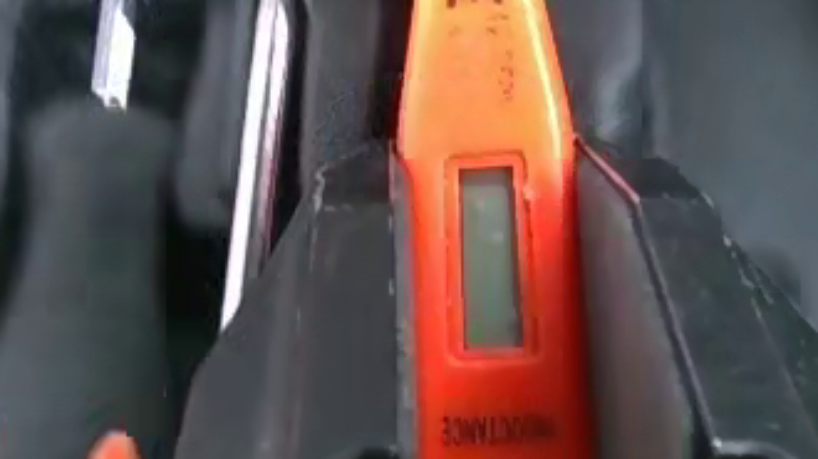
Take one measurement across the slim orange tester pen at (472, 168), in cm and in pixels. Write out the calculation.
Actual size ≈ 1.6 cm
Edges: (403, 171), (574, 166)
Apparent size = √((574 - 403)² + (171 - 166)²) = 171 px
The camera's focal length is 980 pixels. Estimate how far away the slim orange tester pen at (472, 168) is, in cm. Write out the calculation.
Distance = focal length · actual size / apparent size = 980 · 1.6 / 171 = 9.2 cm
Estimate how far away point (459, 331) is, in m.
0.085
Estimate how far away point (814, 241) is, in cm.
11.0
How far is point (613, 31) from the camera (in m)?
0.110
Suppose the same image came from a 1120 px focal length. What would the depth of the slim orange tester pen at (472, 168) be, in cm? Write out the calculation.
Distance = focal length · actual size / apparent size = 1120 · 1.6 / 171 = 10.5 cm
